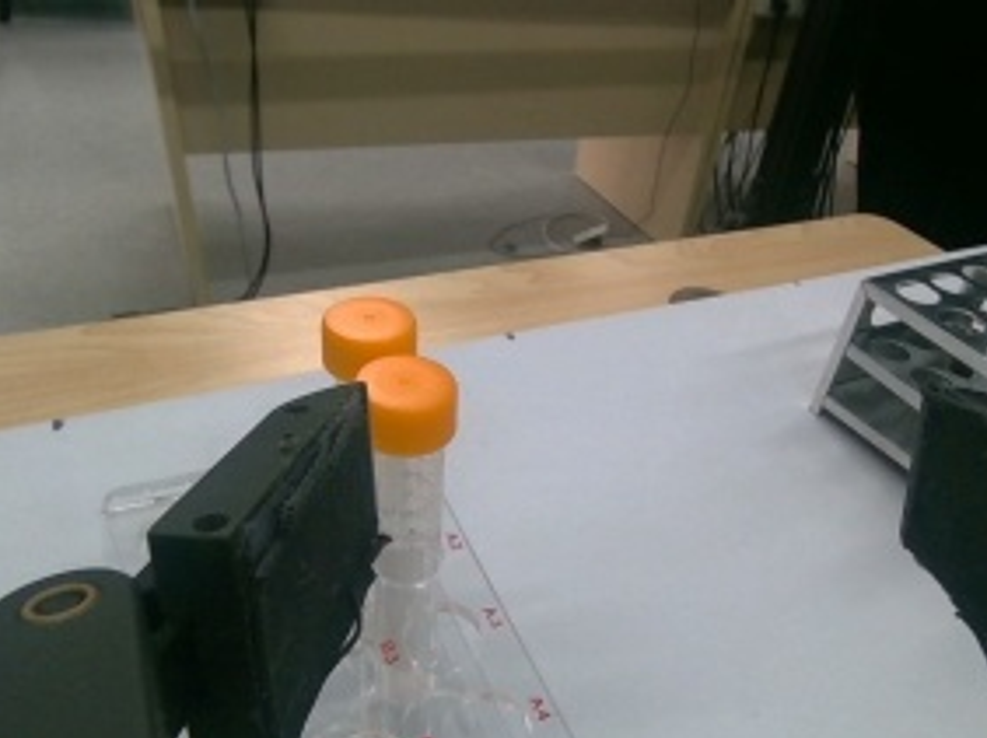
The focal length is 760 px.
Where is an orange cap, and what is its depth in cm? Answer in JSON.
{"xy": [411, 382], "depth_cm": 15.2}
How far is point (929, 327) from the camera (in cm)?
30.7
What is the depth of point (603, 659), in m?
0.249
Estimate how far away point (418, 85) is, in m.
1.429
